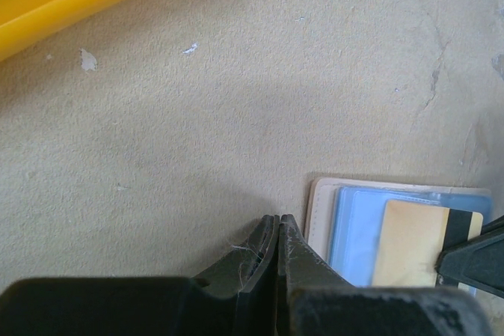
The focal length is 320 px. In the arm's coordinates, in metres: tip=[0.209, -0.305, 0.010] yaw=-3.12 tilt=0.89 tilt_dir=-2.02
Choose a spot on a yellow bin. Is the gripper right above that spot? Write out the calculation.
Yellow bin: at (21, 12)
Where the gripper would land: (272, 219)
Error right in the image ≈ -0.085 m
Error up in the image ≈ 0.067 m
Image right, in the arm's axes = (cos(yaw), sin(yaw)) = (cos(-3.12), sin(-3.12)) = (-1.000, -0.022)
Image up, in the arm's axes = (-sin(yaw), cos(yaw)) = (0.022, -1.000)
Move = error right × image right + error up × image up = -0.085 × (-1.000, -0.022) + 0.067 × (0.022, -1.000) = (0.086, -0.065) m
Goal = tip + move = (0.209, -0.305) + (0.086, -0.065) = (0.295, -0.370) m
Length of the move = √(0.086² + (-0.065)²) = 0.108 m
Lined up (within 0.02 m)? 0.108 ≥ 0.02, so no
